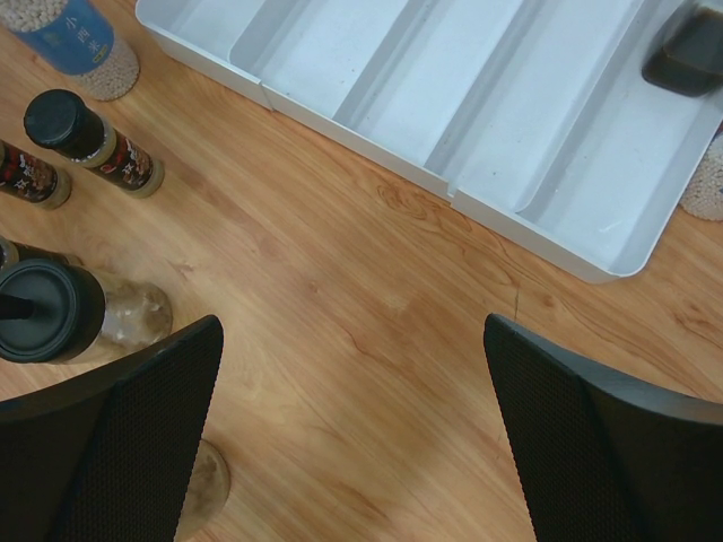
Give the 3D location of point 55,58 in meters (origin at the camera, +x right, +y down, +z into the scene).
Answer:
(-0.234, -0.164, 0.336)

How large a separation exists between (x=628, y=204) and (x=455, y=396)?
202mm

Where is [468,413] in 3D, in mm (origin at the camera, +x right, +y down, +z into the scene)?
(83, 108, 325)

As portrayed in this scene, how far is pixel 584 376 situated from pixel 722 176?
29.3cm

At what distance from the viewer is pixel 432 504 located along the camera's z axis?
0.316 m

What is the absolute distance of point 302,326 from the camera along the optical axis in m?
0.347

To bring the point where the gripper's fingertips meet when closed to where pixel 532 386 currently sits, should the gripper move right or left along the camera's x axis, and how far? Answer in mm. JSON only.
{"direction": "right", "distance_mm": 46}

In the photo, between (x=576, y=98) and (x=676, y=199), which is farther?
(x=576, y=98)

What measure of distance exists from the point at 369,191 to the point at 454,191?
68mm

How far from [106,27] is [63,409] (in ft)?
1.269

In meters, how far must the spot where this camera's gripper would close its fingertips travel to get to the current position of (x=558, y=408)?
0.070

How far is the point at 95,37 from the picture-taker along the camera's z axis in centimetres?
34.0

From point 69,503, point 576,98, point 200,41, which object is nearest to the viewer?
point 69,503

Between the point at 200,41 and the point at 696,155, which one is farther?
the point at 200,41

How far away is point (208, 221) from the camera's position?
36.8cm

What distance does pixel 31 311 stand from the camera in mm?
248

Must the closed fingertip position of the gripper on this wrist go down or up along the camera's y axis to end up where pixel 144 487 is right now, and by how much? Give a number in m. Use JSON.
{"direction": "down", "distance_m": 0.027}

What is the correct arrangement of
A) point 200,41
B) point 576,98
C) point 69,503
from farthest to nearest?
1. point 200,41
2. point 576,98
3. point 69,503

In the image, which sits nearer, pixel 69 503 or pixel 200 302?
pixel 69 503

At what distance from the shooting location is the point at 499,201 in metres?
0.346

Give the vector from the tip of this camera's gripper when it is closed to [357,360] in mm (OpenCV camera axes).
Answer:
(2, 51, 190)

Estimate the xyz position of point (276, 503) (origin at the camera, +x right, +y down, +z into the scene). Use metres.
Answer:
(-0.060, 0.176, 0.325)

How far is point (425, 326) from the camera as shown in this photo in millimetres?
339

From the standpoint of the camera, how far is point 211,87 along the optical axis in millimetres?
390

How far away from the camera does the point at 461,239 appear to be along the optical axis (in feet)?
1.142

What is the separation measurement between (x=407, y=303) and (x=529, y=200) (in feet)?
0.412

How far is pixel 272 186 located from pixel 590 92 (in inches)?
10.67
